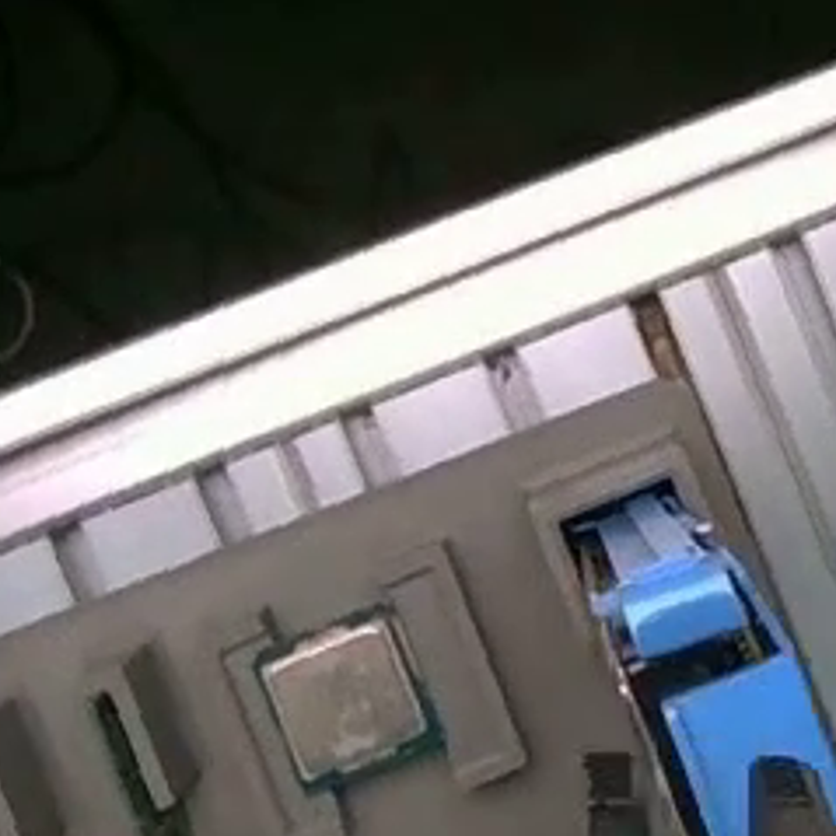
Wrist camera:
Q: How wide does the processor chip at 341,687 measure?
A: I'd say 3.4cm.
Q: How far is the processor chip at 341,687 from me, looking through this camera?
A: I'd estimate 33.2cm.
